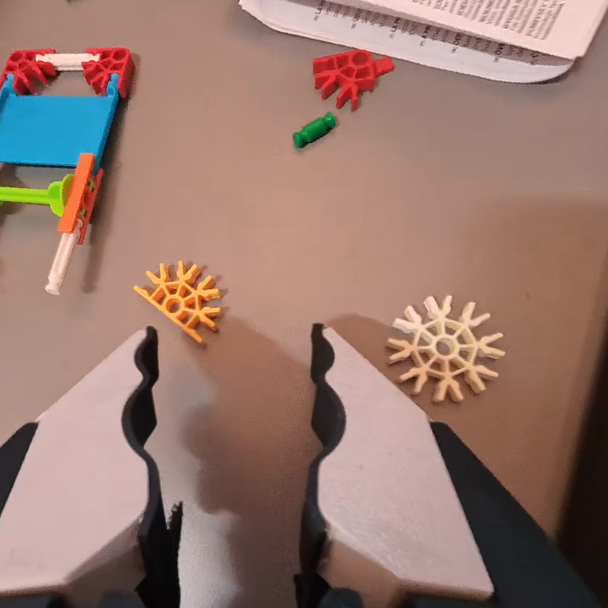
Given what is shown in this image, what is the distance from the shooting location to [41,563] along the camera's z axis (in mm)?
52

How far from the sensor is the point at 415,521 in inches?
2.72

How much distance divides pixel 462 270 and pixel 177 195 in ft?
0.392

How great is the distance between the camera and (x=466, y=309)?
162mm

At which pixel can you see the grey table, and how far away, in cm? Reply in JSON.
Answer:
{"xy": [412, 198], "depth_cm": 18.4}

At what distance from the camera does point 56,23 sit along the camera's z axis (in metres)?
0.220

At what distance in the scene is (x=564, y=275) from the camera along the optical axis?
17.2cm

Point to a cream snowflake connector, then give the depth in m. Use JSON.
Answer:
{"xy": [444, 349], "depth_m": 0.162}

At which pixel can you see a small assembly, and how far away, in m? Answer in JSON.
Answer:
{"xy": [51, 133], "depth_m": 0.190}

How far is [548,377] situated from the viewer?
159mm

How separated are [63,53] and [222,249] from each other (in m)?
0.127

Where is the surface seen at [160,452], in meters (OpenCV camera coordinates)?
(-0.056, 0.058, 0.148)

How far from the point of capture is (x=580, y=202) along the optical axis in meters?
0.182

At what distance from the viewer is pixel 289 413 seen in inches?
6.06

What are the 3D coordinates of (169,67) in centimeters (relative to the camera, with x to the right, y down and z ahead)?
(-6.6, -10.6, 20.9)

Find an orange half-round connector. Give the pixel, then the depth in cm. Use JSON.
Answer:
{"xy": [180, 301], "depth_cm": 16.3}
